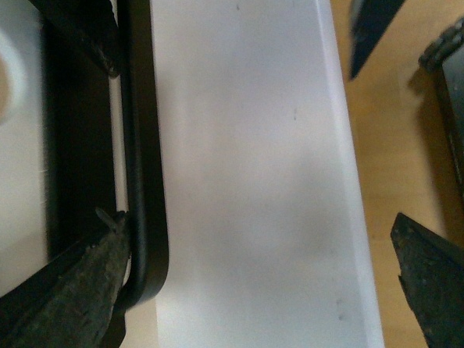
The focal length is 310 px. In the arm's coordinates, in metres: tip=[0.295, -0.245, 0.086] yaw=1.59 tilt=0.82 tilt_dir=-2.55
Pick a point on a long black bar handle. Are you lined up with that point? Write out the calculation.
Long black bar handle: at (134, 153)
Where the gripper would land, going straight down: (336, 220)
Error right in the picture ≈ -0.029 m
Error up in the picture ≈ 0.023 m
Picture right, in the arm's axes = (cos(yaw), sin(yaw)) = (cos(1.59), sin(1.59)) = (-0.019, 1.000)
Picture up, in the arm's axes = (-sin(yaw), cos(yaw)) = (-1.000, -0.019)
Move = error right · picture right + error up · picture up = -0.029 · (-0.019, 1.000) + 0.023 · (-1.000, -0.019) = (-0.022, -0.029) m
Goal = tip + move = (0.295, -0.245) + (-0.022, -0.029) = (0.273, -0.274) m
Length of the move = √((-0.022)² + (-0.029)²) = 0.036 m
Lined up (within 0.02 m)? 0.036 ≥ 0.02, so no
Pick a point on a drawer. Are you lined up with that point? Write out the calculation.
Drawer: at (245, 129)
Where the gripper would land, going straight down: (336, 220)
Error right in the picture ≈ -0.071 m
Error up in the picture ≈ 0.072 m
Picture right, in the arm's axes = (cos(yaw), sin(yaw)) = (cos(1.59), sin(1.59)) = (-0.019, 1.000)
Picture up, in the arm's axes = (-sin(yaw), cos(yaw)) = (-1.000, -0.019)
Move = error right · picture right + error up · picture up = -0.071 · (-0.019, 1.000) + 0.072 · (-1.000, -0.019) = (-0.071, -0.072) m
Goal = tip + move = (0.295, -0.245) + (-0.071, -0.072) = (0.224, -0.317) m
Length of the move = √((-0.071)² + (-0.072)²) = 0.101 m
Lined up (within 0.02 m)? 0.101 ≥ 0.02, so no
